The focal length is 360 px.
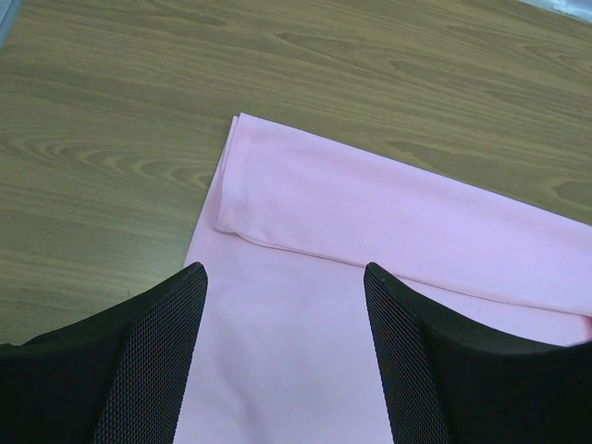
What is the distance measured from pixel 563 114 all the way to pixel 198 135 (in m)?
0.403

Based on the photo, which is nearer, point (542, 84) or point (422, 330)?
point (422, 330)

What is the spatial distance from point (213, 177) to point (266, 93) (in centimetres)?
9.9

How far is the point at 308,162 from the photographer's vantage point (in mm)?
337

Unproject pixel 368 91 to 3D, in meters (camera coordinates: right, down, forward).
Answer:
(0.072, -0.138, 0.368)

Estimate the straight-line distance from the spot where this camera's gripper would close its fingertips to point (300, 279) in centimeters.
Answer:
16.4

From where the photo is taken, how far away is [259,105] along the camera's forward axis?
343 mm

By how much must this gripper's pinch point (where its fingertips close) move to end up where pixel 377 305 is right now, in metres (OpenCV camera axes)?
(0.035, 0.009, -0.021)

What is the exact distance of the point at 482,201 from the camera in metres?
0.361

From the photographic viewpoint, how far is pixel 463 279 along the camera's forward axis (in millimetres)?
336

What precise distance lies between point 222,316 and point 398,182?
0.203 m

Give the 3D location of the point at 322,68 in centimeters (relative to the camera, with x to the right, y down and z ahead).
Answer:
(2.4, -15.9, 36.4)

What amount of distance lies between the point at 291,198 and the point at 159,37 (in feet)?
0.658

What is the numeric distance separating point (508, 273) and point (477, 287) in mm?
37

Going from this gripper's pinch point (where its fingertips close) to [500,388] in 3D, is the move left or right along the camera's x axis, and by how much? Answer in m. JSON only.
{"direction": "right", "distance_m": 0.035}

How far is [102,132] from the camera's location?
311mm

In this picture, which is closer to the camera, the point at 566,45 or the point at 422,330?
the point at 422,330

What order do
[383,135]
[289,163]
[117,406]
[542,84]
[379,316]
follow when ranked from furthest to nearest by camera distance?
[542,84] > [383,135] > [289,163] > [379,316] > [117,406]

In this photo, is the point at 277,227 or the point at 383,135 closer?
the point at 277,227

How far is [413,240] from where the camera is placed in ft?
1.106

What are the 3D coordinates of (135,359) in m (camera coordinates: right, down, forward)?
(-0.039, 0.032, 0.087)

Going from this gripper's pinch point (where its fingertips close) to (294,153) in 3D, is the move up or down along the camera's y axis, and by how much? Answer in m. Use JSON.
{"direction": "up", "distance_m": 0.087}

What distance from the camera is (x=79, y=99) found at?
0.314 m

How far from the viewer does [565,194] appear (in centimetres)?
38.2

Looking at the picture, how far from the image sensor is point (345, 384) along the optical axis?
29.8cm

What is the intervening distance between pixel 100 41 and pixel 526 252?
454mm

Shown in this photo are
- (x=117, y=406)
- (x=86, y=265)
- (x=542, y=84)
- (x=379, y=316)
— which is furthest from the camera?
(x=542, y=84)
